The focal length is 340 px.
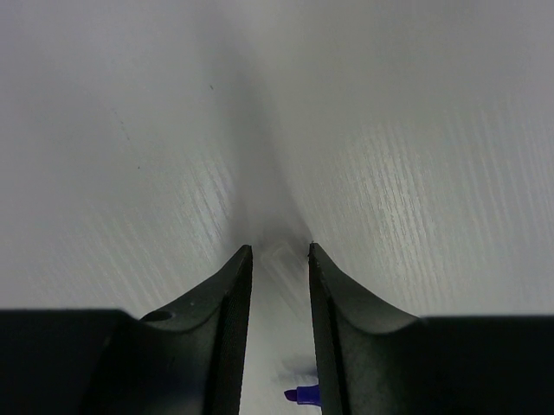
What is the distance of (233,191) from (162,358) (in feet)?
0.317

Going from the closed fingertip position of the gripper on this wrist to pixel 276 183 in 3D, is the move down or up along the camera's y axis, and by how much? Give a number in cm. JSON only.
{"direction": "up", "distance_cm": 2.9}

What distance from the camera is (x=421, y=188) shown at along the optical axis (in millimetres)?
140

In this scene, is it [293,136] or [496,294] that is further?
[496,294]

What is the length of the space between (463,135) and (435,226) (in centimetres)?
3.9

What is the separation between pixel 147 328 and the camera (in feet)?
0.136

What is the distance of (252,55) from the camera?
0.413 feet

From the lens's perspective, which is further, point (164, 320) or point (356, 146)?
point (356, 146)

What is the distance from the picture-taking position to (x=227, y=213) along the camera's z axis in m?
0.144

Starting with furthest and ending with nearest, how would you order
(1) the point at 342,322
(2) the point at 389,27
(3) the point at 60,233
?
(3) the point at 60,233, (2) the point at 389,27, (1) the point at 342,322

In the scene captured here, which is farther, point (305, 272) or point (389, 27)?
point (305, 272)

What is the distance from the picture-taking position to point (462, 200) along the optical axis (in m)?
0.142

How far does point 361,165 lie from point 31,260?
152mm

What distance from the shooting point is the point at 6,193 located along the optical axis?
142mm

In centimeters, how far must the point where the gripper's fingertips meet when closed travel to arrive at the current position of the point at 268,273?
1.2

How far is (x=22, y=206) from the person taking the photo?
5.67 inches

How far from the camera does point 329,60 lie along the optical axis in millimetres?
126

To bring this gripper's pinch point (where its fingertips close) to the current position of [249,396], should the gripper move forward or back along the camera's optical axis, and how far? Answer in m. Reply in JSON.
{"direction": "forward", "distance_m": 0.024}

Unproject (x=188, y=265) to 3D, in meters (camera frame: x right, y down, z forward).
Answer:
(-0.042, 0.025, 0.151)

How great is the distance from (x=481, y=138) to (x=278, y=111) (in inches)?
3.22

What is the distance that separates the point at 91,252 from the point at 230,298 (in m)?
0.093

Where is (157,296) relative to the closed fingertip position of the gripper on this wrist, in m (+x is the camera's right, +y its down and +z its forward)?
(-0.056, 0.022, 0.007)

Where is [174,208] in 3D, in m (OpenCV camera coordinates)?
(-0.046, 0.000, 0.144)

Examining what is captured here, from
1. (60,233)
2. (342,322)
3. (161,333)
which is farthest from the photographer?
(60,233)

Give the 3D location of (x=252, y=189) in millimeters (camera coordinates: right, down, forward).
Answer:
(-12, -8, 141)

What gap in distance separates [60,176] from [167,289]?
66 mm

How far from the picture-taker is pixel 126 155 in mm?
137
